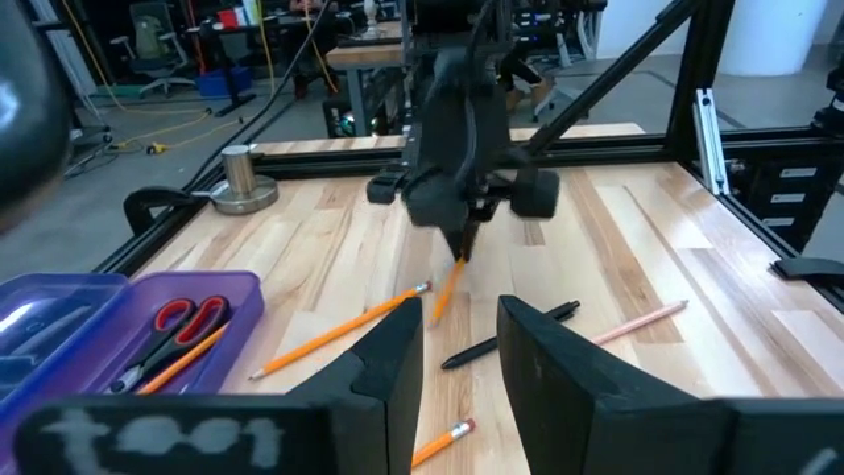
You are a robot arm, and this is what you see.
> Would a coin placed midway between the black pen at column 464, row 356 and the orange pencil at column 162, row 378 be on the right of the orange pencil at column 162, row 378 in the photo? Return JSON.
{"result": "yes"}
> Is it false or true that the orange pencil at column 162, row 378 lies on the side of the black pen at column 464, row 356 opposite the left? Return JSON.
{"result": "false"}
